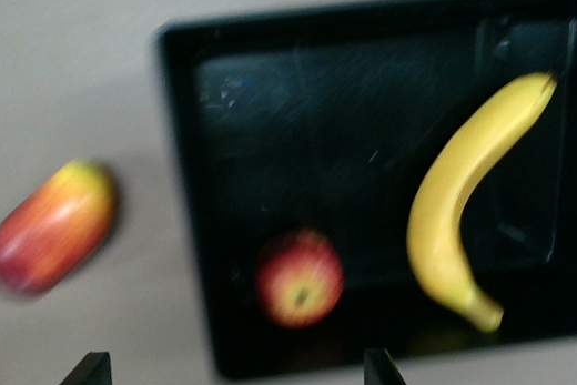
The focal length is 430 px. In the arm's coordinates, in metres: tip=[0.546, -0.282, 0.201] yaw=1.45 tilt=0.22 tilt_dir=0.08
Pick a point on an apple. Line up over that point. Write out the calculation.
Apple: pixel (300, 270)
Going straight down, the gripper lands at: (243, 198)
Gap right in the image ≈ 0.041 m
Gap up in the image ≈ -0.038 m
Image right, in the arm's axes = (cos(yaw), sin(yaw)) = (cos(1.45), sin(1.45)) = (0.121, 0.993)
Image up, in the arm's axes = (-sin(yaw), cos(yaw)) = (-0.993, 0.121)
Move = gap right × image right + gap up × image up = 0.041 × (0.121, 0.993) + (-0.038) × (-0.993, 0.121) = (0.043, 0.036) m
New position = tip + move = (0.546, -0.282) + (0.043, 0.036) = (0.589, -0.246) m
Length of the move = √(0.043² + 0.036²) = 0.056 m
Lined up before the move (within 0.02 m)? 0.056 ≥ 0.02, so no
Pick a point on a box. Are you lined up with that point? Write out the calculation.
Box: pixel (314, 115)
Going straight down, the gripper lands at: (243, 198)
Gap right in the image ≈ 0.059 m
Gap up in the image ≈ 0.068 m
Image right, in the arm's axes = (cos(yaw), sin(yaw)) = (cos(1.45), sin(1.45)) = (0.121, 0.993)
Image up, in the arm's axes = (-sin(yaw), cos(yaw)) = (-0.993, 0.121)
Move = gap right × image right + gap up × image up = 0.059 × (0.121, 0.993) + 0.068 × (-0.993, 0.121) = (-0.060, 0.067) m
New position = tip + move = (0.546, -0.282) + (-0.060, 0.067) = (0.486, -0.215) m
Length of the move = √((-0.060)² + 0.067²) = 0.090 m
Lined up (within 0.02 m)? 0.090 ≥ 0.02, so no
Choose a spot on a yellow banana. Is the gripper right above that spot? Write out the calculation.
Yellow banana: pixel (506, 115)
Going straight down, the gripper lands at: (243, 198)
Gap right in the image ≈ 0.199 m
Gap up in the image ≈ 0.069 m
Image right, in the arm's axes = (cos(yaw), sin(yaw)) = (cos(1.45), sin(1.45)) = (0.121, 0.993)
Image up, in the arm's axes = (-sin(yaw), cos(yaw)) = (-0.993, 0.121)
Move = gap right × image right + gap up × image up = 0.199 × (0.121, 0.993) + 0.069 × (-0.993, 0.121) = (-0.044, 0.206) m
New position = tip + move = (0.546, -0.282) + (-0.044, 0.206) = (0.502, -0.076) m
Length of the move = √((-0.044)² + 0.206²) = 0.211 m
Lined up (within 0.02 m)? 0.211 ≥ 0.02, so no
